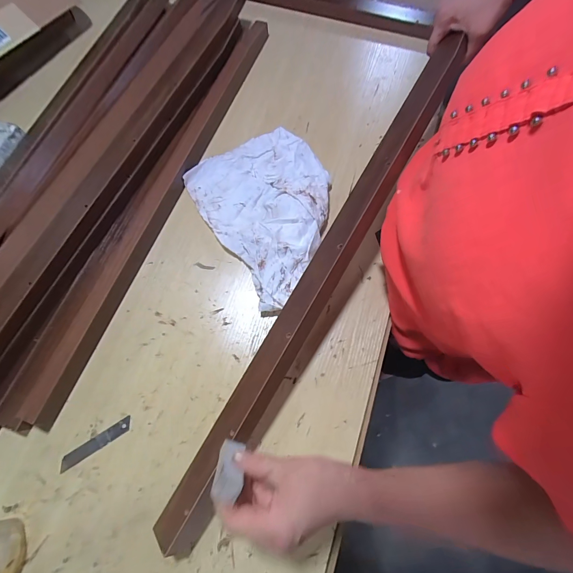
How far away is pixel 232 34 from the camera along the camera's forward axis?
1.953 feet

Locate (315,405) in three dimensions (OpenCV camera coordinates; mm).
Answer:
(39, 162, 418)

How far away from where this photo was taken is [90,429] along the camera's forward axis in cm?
41.5

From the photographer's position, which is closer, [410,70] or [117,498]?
[117,498]

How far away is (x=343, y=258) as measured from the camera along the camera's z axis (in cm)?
38.4

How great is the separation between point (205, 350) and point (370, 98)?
0.559 metres

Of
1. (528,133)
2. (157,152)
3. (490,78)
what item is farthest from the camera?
(157,152)

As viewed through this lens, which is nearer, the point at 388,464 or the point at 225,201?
the point at 225,201

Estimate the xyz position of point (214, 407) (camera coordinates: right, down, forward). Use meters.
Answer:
(-0.099, 0.166, 0.420)

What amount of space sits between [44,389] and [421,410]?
119.8cm

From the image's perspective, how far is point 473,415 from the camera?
116.7 centimetres

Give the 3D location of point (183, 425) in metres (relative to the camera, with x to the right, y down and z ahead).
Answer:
(-0.140, 0.187, 0.415)

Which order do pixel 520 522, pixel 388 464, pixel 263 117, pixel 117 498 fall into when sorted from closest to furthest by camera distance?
1. pixel 520 522
2. pixel 117 498
3. pixel 263 117
4. pixel 388 464

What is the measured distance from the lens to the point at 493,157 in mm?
225

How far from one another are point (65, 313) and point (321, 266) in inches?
14.73

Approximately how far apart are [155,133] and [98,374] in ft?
1.262

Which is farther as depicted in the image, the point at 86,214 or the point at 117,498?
the point at 86,214

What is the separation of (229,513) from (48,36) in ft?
2.903

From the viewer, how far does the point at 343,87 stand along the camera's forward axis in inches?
23.71

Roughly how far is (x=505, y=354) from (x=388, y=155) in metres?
0.286

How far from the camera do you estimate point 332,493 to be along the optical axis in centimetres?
27.3

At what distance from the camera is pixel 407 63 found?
617 mm

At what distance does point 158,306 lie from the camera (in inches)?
18.44
